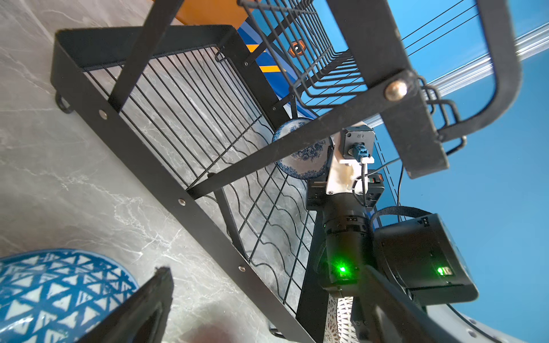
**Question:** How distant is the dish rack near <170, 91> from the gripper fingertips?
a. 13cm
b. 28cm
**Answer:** b

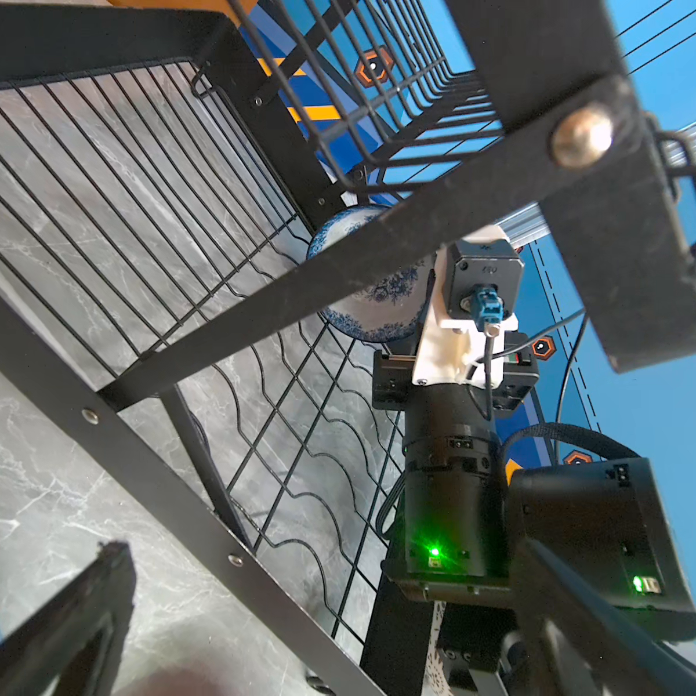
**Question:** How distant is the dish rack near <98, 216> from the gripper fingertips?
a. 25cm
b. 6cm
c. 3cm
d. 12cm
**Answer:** a

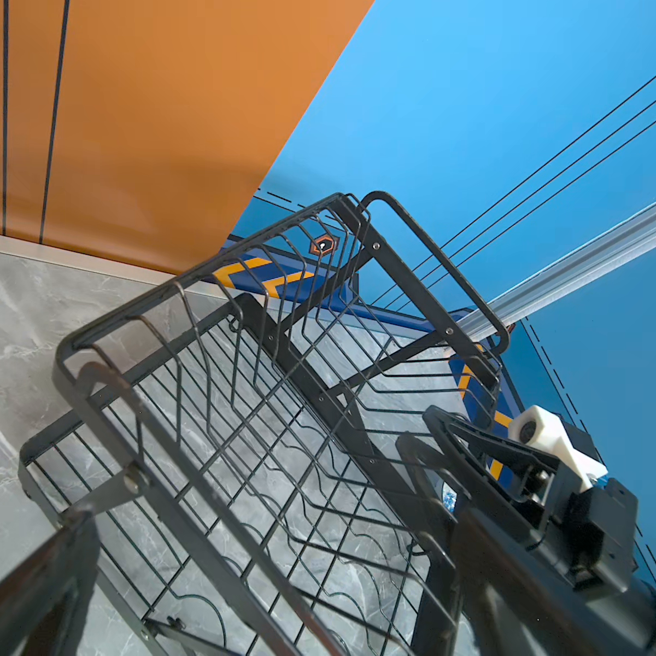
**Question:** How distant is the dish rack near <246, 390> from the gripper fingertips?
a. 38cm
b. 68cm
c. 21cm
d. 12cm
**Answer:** a

